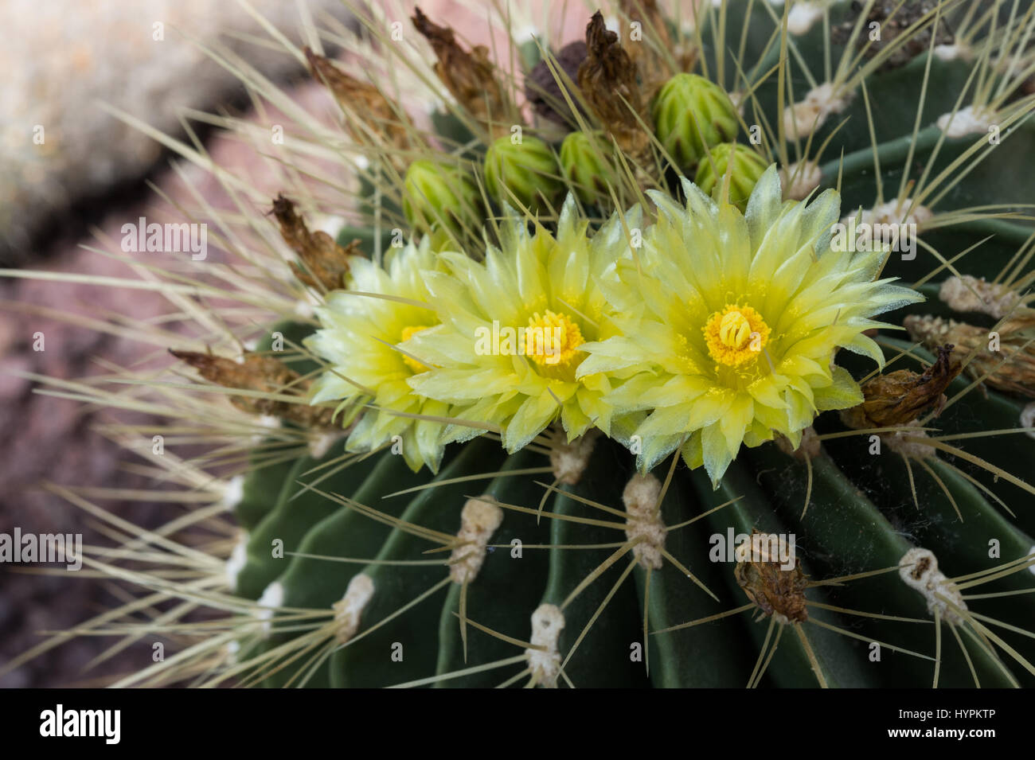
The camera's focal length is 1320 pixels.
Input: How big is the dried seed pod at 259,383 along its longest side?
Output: around 3.7 centimetres
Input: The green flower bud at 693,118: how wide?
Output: Something like 1.6 centimetres.
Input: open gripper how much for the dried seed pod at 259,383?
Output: Maybe 1.2 centimetres.
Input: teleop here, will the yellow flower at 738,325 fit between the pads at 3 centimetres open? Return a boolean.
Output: false
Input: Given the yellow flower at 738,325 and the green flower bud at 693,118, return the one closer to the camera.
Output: The yellow flower is closer to the camera.
